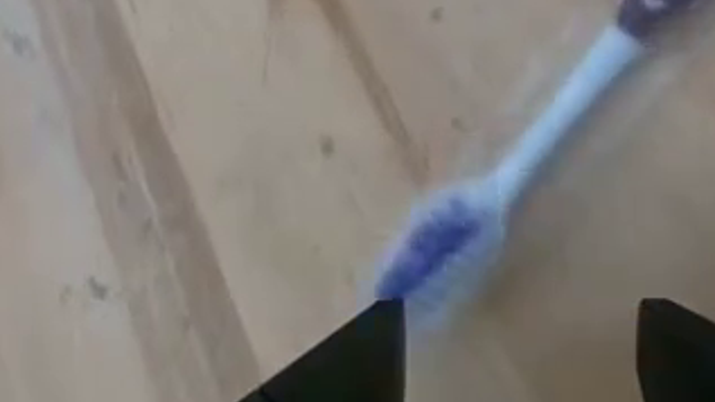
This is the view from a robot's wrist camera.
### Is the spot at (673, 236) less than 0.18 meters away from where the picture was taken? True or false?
true

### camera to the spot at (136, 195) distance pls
0.161 meters

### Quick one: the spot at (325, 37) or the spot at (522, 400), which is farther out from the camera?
the spot at (325, 37)

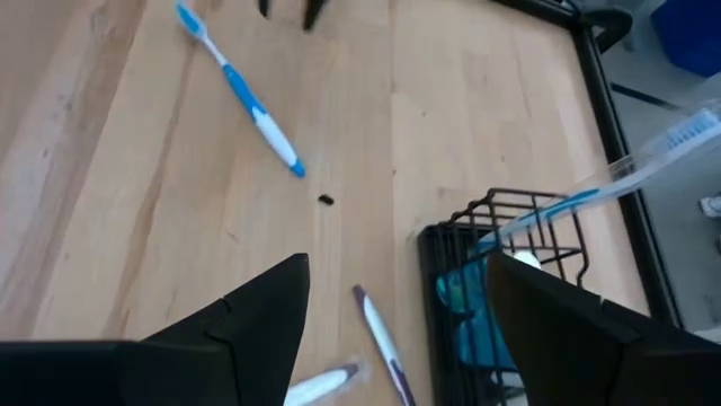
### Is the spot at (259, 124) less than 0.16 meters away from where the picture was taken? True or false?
false

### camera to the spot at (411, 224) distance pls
0.327 meters

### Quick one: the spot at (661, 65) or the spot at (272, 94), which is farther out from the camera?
the spot at (661, 65)

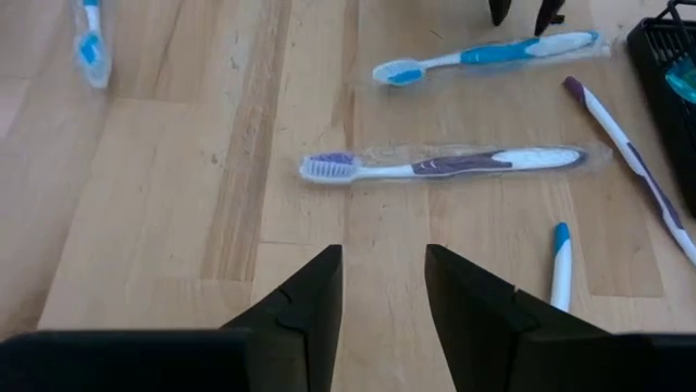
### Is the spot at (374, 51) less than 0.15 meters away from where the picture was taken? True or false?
false

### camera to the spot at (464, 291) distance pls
0.076 meters

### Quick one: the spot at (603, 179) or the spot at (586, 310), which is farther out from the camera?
the spot at (603, 179)

